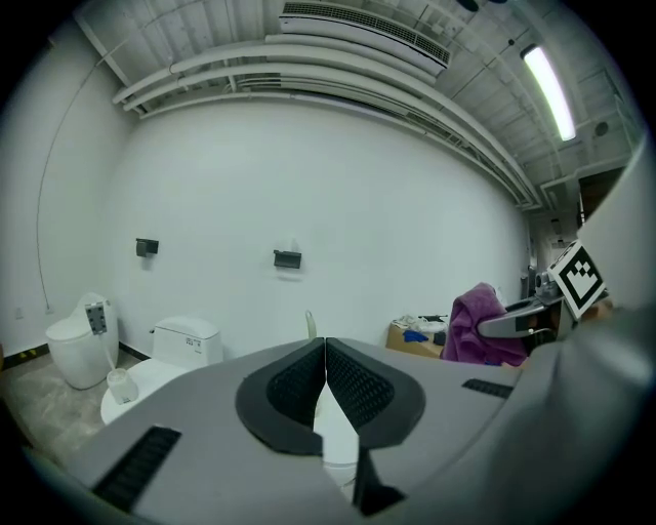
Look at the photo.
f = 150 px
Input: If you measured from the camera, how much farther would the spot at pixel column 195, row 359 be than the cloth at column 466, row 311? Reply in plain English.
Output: The spot at pixel column 195, row 359 is farther by 35.1 centimetres.
